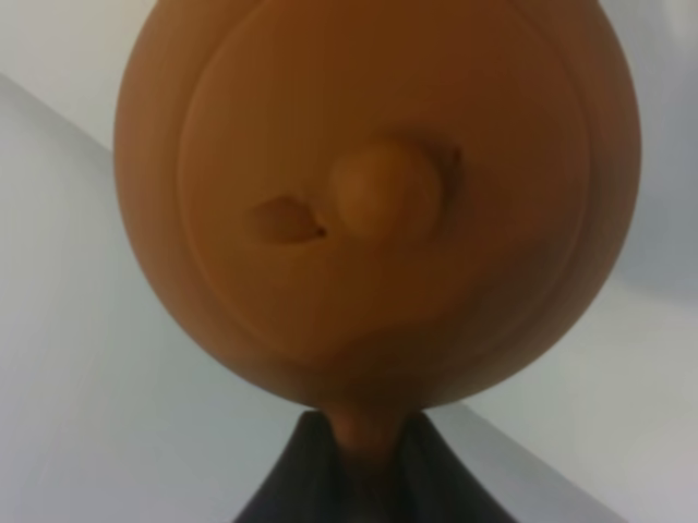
Q1. What is the range offset of the spot at pixel <629, 501> behind the spot at pixel <649, 208> (inches)? Format: JSON
A1. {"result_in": 5.8}

Q2. Please determine whether the spot at pixel <614, 464> is closer to the camera than the spot at pixel <662, 321>. Format: JSON
A2. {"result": false}

Q3. Which is further off, the spot at pixel <668, 86> or the spot at pixel <579, 352>? Format: JSON
A3. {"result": "spot at pixel <579, 352>"}

